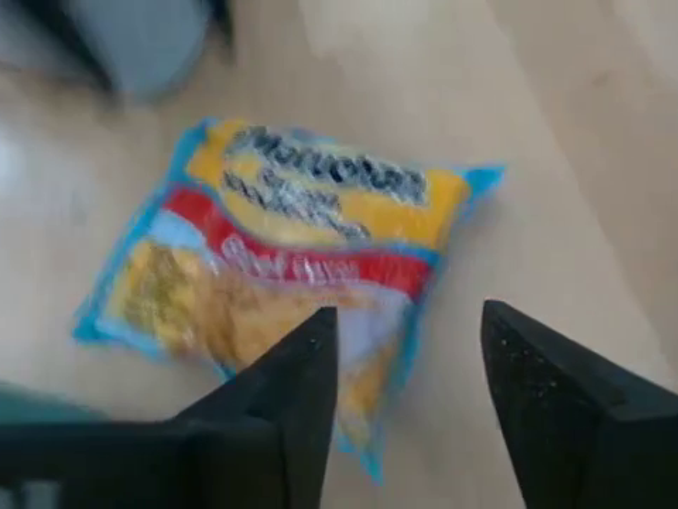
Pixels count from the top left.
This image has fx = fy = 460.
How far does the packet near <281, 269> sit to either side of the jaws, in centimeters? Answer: 4.1 to the left
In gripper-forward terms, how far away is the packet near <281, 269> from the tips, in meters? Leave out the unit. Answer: 0.070
